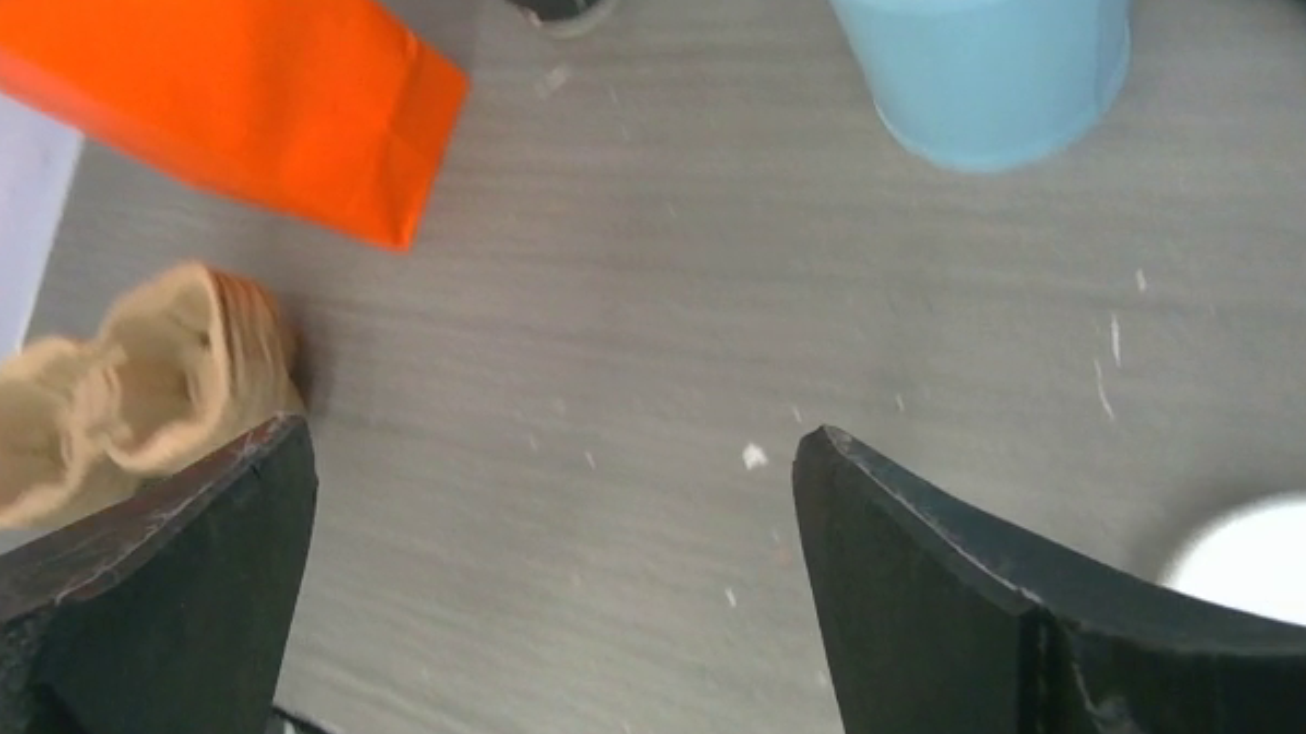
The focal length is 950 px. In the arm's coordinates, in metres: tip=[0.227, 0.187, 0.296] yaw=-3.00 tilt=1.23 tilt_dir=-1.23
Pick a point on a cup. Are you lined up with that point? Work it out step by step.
Cup: at (990, 27)
Spot straight below the gripper: (893, 557)
Error right in the image ≈ 0.069 m
Error up in the image ≈ 0.158 m
Image right, in the arm's axes = (cos(yaw), sin(yaw)) = (cos(-3.00), sin(-3.00)) = (-0.990, -0.141)
Image up, in the arm's axes = (-sin(yaw), cos(yaw)) = (0.141, -0.990)
Move = error right × image right + error up × image up = 0.069 × (-0.990, -0.141) + 0.158 × (0.141, -0.990) = (-0.046, -0.166) m
New position = tip + move = (0.227, 0.187) + (-0.046, -0.166) = (0.181, 0.021) m
Length of the move = √((-0.046)² + (-0.166)²) = 0.172 m
Lined up (within 0.02 m)? 0.172 ≥ 0.02, so no
